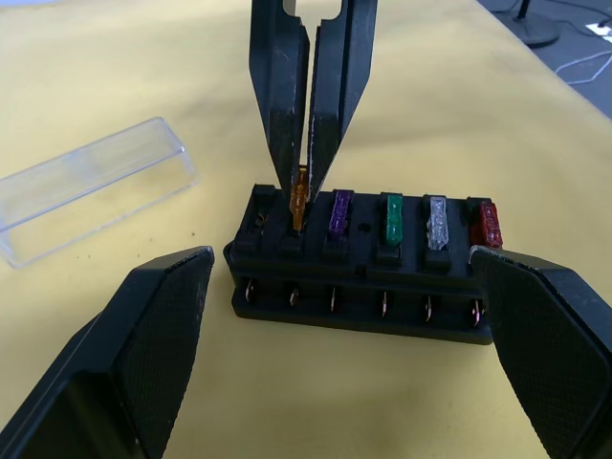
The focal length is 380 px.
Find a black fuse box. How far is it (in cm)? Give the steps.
Location: (358, 282)
Opposite edges: (355, 329), (363, 194)
Apparent size = √((363 − 355)² + (329 − 194)²) = 135 px
True size ≈ 5.1 cm
Depth = focal length × true size / apparent size = 380 × 5.1 / 135 = 14.4 cm
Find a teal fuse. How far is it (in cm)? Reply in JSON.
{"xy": [394, 200], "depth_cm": 14.0}
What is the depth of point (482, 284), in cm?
9.9
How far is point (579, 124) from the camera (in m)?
0.219
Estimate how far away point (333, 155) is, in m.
0.117
